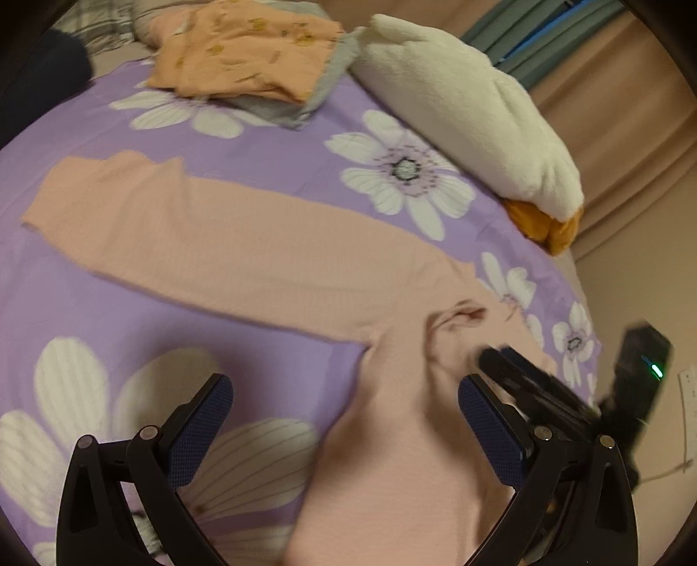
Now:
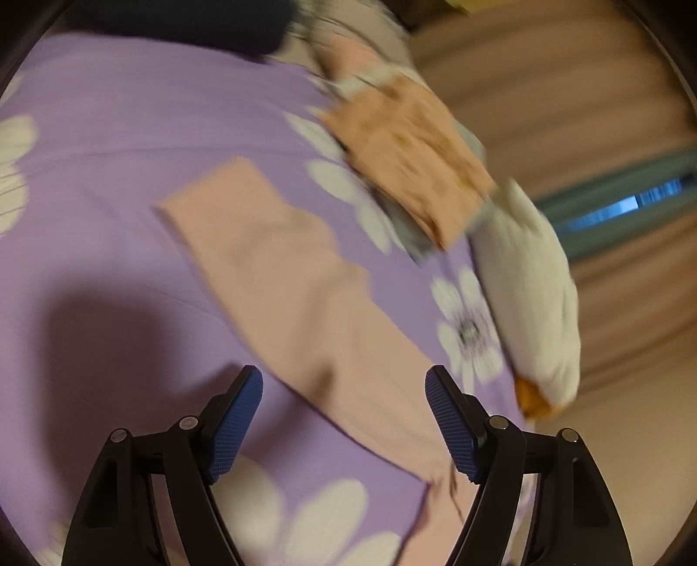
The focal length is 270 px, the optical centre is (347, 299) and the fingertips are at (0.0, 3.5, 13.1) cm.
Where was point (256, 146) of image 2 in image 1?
[83, 143]
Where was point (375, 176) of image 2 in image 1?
[200, 89]
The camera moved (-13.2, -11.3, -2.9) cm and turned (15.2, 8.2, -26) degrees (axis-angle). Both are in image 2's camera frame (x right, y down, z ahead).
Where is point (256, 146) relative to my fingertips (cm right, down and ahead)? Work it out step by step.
In image 1: (83, 143)
Lens distortion: too large to triangulate
Depth ≈ 18.5 cm
Right of the camera ≈ -7.4 cm
Down from the camera ≈ -12.5 cm
Offset = (right, down, depth) - fingertips = (-7.4, -12.5, 18.5) - (0.0, 3.5, 13.1) = (-7.4, -16.0, 5.4) cm
Would closing now pinch that exact spot? no
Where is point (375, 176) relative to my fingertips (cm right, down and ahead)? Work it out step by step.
In image 1: (200, 89)
Lens distortion: too large to triangulate
Depth ≈ 31.0 cm
Right of the camera ≈ 3.5 cm
Down from the camera ≈ -15.3 cm
Offset = (right, down, depth) - fingertips = (3.5, -15.3, 31.0) - (0.0, 3.5, 13.1) = (3.5, -18.8, 17.9) cm
Would closing now pinch that exact spot? no
